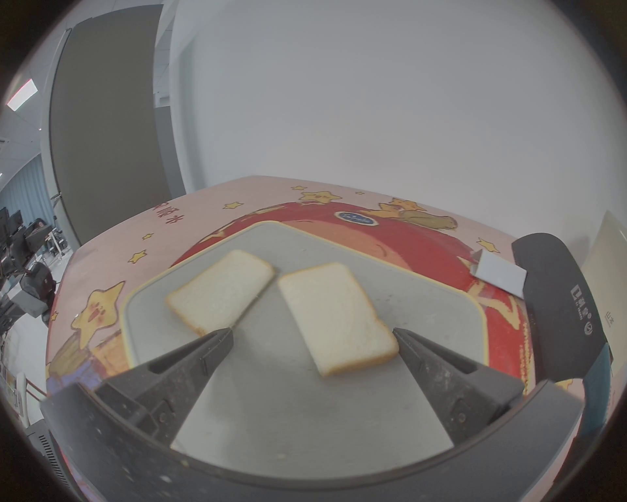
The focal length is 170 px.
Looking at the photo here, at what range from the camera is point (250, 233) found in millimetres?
204

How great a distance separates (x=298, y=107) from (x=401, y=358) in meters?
0.541

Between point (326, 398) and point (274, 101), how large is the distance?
0.625 metres

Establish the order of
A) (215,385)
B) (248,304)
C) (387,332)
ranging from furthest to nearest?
(248,304), (387,332), (215,385)

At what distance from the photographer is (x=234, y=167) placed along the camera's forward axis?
621 millimetres

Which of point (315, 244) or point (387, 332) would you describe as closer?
point (387, 332)

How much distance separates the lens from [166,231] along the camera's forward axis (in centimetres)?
22.3

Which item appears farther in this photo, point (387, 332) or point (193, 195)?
point (193, 195)

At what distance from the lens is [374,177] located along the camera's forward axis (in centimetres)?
36.2

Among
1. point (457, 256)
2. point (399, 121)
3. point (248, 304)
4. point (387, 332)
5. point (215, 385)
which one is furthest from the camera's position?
point (399, 121)

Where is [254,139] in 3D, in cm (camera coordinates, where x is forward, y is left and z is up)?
(50.1, 20.3, 38.6)

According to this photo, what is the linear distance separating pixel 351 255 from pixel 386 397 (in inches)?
4.91

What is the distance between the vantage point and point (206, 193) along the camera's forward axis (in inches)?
15.62

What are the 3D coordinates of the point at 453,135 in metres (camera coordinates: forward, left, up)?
(0.226, -0.269, 0.223)

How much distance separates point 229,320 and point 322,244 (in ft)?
0.386

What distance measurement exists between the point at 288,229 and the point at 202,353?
0.553 feet

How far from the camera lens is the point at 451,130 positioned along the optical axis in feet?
0.730

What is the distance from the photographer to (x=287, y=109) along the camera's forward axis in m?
0.388

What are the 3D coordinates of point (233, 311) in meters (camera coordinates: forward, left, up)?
(0.109, 0.057, -0.043)

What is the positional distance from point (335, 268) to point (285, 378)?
8.8 centimetres

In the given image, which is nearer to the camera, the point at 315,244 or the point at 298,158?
the point at 315,244

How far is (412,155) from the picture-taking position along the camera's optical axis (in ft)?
0.954

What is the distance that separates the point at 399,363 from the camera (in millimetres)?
80
